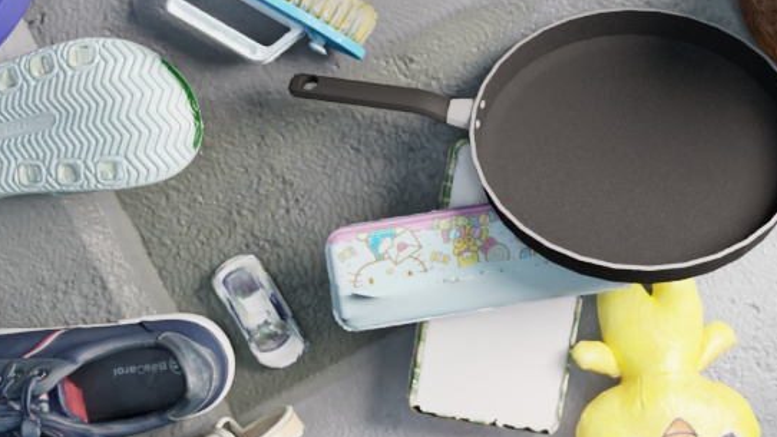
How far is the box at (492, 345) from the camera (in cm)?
95.2
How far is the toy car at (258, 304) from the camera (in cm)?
95.5
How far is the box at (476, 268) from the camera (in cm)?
90.6
